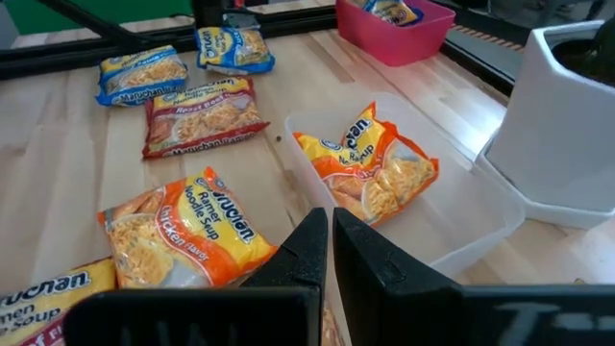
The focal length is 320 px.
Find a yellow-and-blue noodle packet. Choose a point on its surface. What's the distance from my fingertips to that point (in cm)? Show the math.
Where the fingertips would meet: pixel (335, 225), depth ~ 10.9 cm
Yellow-and-blue noodle packet: pixel (144, 75), depth ~ 42.9 cm
Forward = object depth - fingertip depth = 42.9 - 10.9 = 32.0 cm
Right of the fingertips ~ -23.0 cm
Down from the fingertips ~ -15.1 cm
Total distance = sqrt(forward**2 + right**2 + down**2) = sqrt(32.0**2 + (-23.0)**2 + (-15.1)**2) = 42.2 cm
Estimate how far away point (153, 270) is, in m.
0.23
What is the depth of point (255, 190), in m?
0.32
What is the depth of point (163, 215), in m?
0.26
